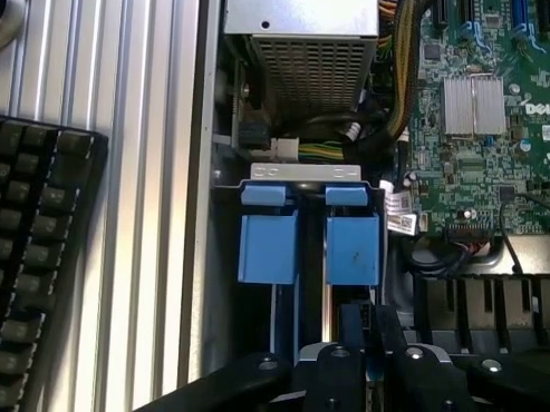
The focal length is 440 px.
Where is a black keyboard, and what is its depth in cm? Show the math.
Location: (39, 172)
Edges: (41, 124), (41, 383)
Size in the image = 383 - 124 = 259 px
Real size: about 17.7 cm
Distance = focal length * real size / size in the image = 440 * 17.7 / 259 = 30.1 cm
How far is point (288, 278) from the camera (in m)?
0.170
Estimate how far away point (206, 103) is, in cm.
16.5
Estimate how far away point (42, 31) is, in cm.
34.8
